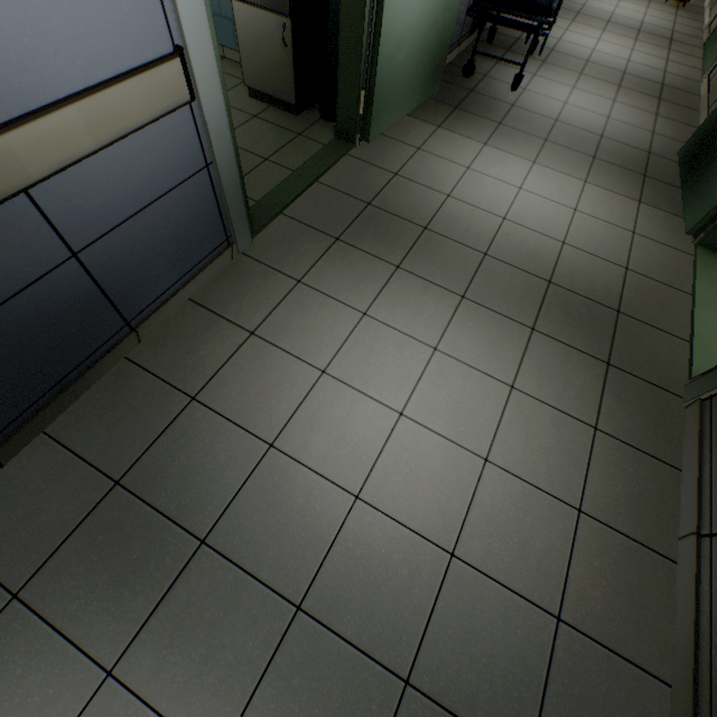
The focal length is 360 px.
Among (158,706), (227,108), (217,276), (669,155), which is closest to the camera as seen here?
(158,706)

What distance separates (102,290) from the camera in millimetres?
1709

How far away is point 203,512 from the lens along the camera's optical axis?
164 centimetres

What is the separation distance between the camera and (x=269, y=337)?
7.06ft

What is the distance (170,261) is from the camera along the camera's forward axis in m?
2.00

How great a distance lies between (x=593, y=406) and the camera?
6.94 ft

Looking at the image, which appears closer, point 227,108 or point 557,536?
point 557,536

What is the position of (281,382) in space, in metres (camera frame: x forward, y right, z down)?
(2.01, -0.43, 0.13)

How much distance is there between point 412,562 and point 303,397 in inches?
38.0

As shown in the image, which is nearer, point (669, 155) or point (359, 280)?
point (359, 280)

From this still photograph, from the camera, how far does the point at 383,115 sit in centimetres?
326

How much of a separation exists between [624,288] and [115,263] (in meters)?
3.27

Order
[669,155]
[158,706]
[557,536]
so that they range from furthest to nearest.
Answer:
[669,155] → [557,536] → [158,706]

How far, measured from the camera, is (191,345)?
2.07 m

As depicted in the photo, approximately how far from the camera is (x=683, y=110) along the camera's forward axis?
4375 millimetres

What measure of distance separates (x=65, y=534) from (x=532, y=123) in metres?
5.08

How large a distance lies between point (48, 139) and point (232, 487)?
59.4 inches

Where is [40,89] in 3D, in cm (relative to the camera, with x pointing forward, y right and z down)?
(117, -104, -88)

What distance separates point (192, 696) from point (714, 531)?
7.57 feet

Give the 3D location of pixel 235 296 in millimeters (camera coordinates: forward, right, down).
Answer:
(2287, -783, -397)

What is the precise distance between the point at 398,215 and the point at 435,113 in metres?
1.76

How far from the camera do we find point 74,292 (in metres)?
1.59

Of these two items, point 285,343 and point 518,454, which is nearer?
point 518,454
